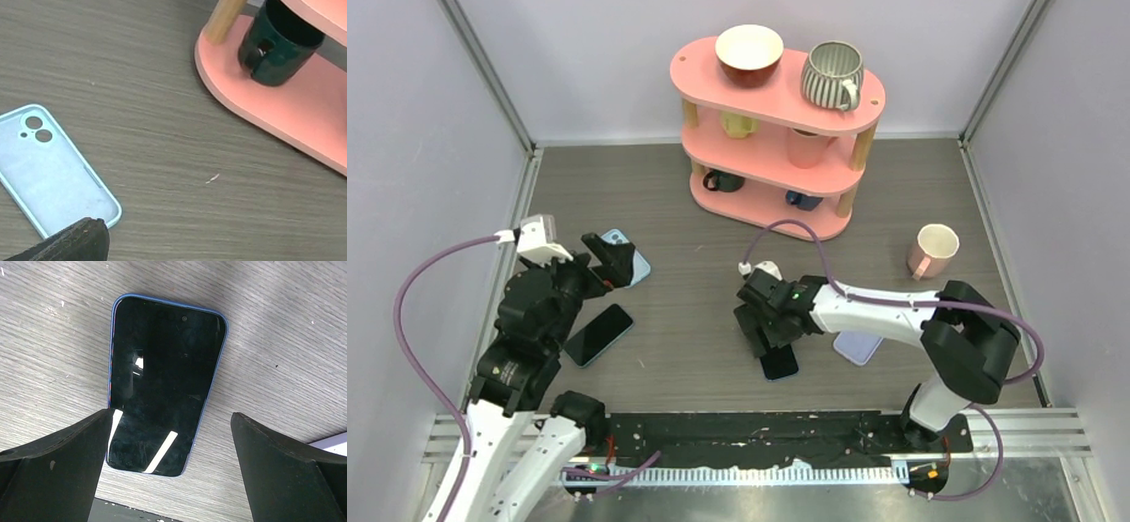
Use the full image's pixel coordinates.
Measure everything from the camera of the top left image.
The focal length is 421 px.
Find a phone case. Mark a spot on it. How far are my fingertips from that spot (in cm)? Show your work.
Where the fingertips would meet: at (227, 231), depth: about 14.9 cm
Phone case: at (44, 168), depth: about 40.8 cm
Ahead = object depth - fingertip depth = 40.8 - 14.9 = 25.9 cm
Right of the fingertips: about -18.5 cm
Down from the fingertips: about -2.9 cm
Distance = sqrt(ahead^2 + right^2 + down^2) = sqrt(25.9^2 + (-18.5)^2 + (-2.9)^2) = 32.0 cm
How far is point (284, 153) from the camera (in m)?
0.559
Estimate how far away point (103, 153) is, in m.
0.445
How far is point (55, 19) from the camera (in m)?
0.494
